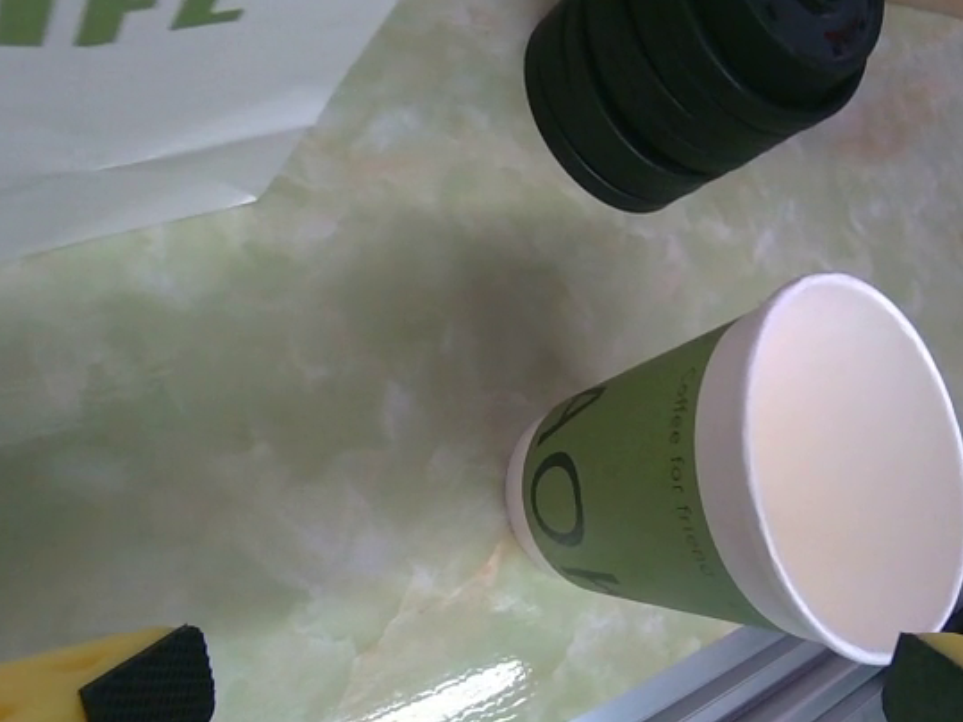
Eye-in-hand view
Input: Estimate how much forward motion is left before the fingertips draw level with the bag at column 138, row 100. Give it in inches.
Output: 2.3 inches.
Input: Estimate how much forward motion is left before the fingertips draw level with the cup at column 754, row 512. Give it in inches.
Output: 1.5 inches.
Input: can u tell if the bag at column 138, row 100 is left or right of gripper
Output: Left.
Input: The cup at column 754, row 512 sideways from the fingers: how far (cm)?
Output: Right by 3.9 centimetres.
